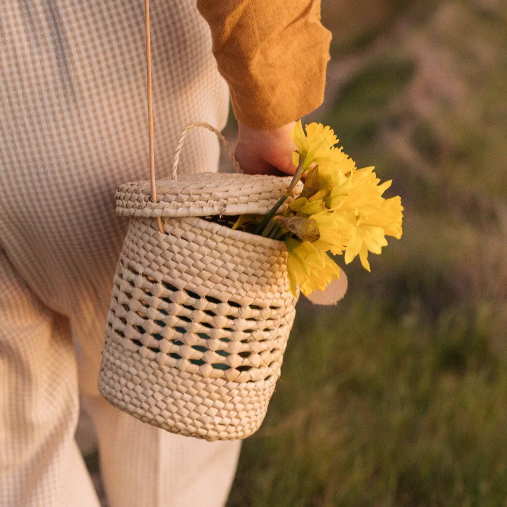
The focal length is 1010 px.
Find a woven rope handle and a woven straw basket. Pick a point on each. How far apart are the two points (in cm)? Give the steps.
Woven rope handle: at (211, 130), depth ~ 100.8 cm
Woven straw basket: at (198, 308), depth ~ 91.3 cm
Offset in the image plane ~ 17.4 cm
Depth offset = 100.8 - 91.3 = 9.5 cm
Total distance = sqrt(offset in the image plane**2 + depth offset**2) = sqrt(17.4**2 + 9.5**2) = 19.8 cm
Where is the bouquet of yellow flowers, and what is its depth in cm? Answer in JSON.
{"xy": [327, 211], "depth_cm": 87.8}
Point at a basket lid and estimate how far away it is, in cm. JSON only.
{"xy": [203, 195], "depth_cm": 89.5}
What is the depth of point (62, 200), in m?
0.96
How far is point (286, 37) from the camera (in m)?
0.93
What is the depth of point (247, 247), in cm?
90.8
